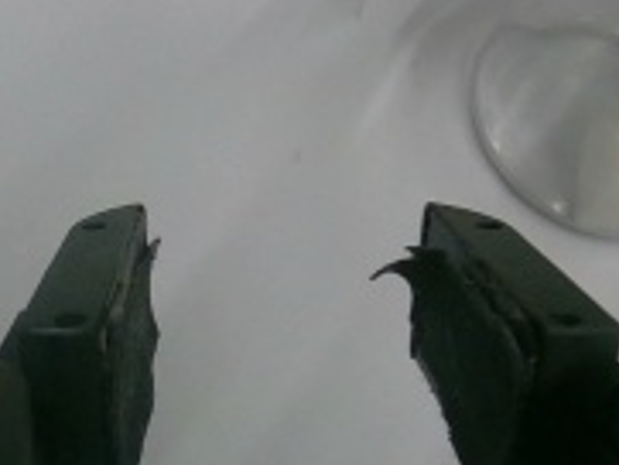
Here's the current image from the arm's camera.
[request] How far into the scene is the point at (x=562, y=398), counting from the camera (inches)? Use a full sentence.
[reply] From the viewpoint of this photo, the point at (x=562, y=398) is 3.1 in away.
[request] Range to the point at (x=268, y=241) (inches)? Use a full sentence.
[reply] The point at (x=268, y=241) sits 7.7 in from the camera.
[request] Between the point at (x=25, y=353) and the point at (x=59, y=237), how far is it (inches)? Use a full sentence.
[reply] Measured point to point, the point at (x=59, y=237) and the point at (x=25, y=353) are 4.4 in apart.
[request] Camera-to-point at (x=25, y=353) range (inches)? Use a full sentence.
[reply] The point at (x=25, y=353) lies at roughly 2.9 in from the camera.
